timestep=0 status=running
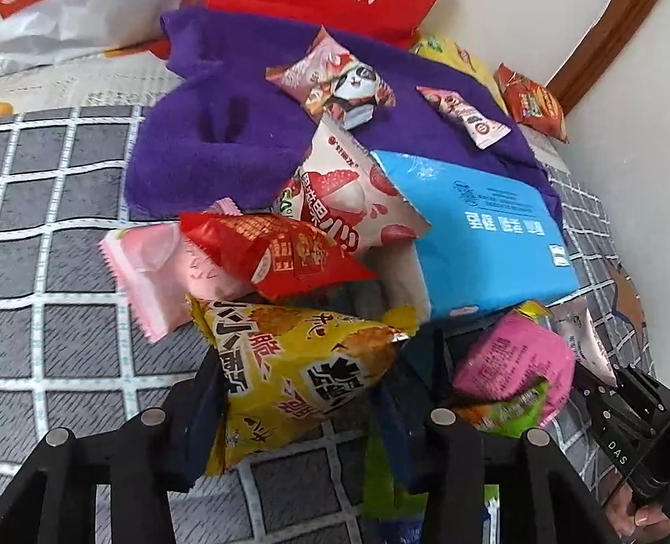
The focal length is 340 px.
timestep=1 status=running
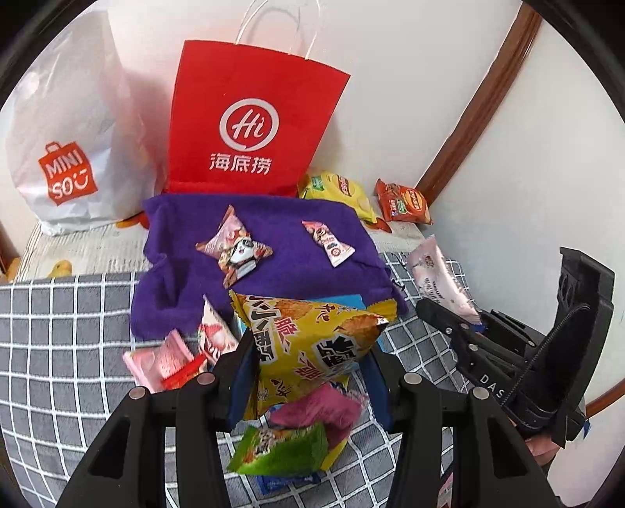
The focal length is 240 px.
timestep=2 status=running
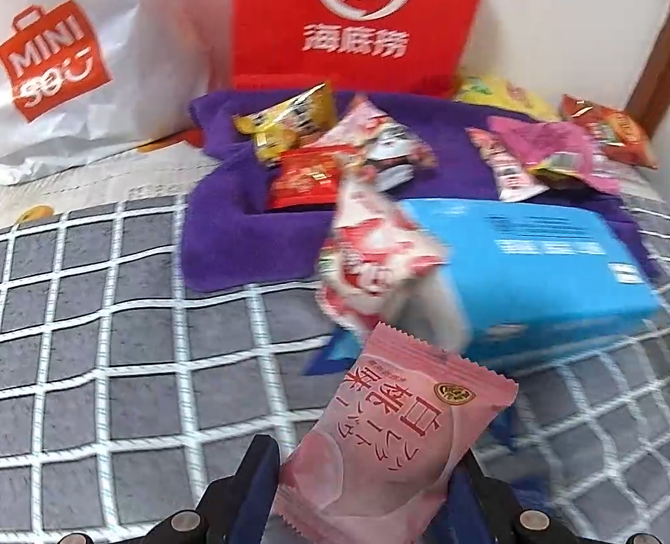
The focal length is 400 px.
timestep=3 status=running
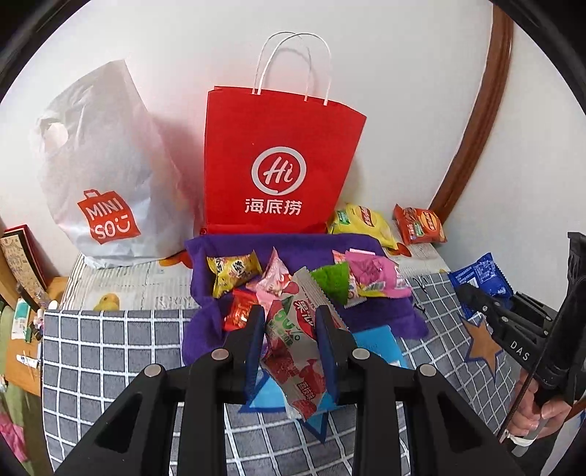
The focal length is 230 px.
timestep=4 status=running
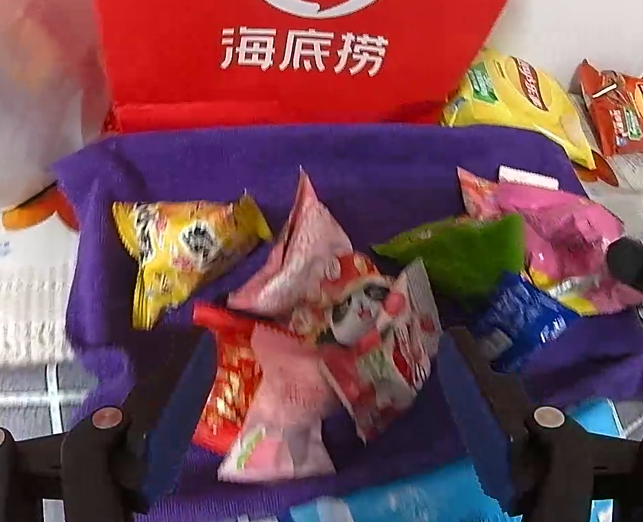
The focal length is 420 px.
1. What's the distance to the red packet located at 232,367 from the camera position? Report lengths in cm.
18.4
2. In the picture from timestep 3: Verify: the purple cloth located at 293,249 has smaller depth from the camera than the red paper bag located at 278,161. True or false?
False
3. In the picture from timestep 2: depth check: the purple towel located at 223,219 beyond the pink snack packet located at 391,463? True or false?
True
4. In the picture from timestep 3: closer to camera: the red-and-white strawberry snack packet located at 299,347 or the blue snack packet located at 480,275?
red-and-white strawberry snack packet
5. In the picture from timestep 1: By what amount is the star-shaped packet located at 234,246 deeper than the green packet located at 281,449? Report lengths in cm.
13.6
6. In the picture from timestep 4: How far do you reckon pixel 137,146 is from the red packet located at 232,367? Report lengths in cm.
13.9
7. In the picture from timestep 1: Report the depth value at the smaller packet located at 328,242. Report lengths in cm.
37.1
